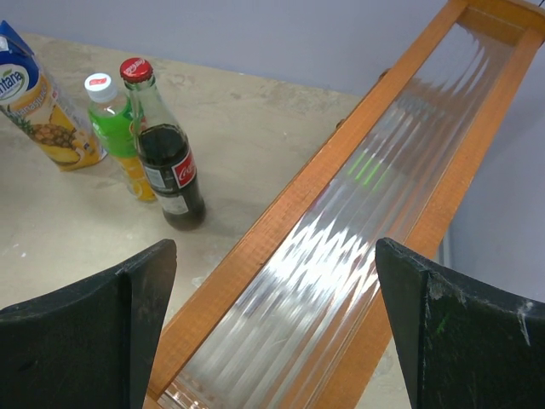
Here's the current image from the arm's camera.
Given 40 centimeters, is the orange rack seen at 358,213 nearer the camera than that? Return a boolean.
True
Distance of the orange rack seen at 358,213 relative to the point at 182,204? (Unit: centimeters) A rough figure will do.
28 centimeters.
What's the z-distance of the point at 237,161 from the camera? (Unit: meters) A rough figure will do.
0.60 meters.
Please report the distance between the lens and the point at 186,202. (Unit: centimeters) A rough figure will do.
46 centimeters.
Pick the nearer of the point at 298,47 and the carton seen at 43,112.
The carton seen at 43,112.
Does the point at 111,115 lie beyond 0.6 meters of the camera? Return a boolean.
False
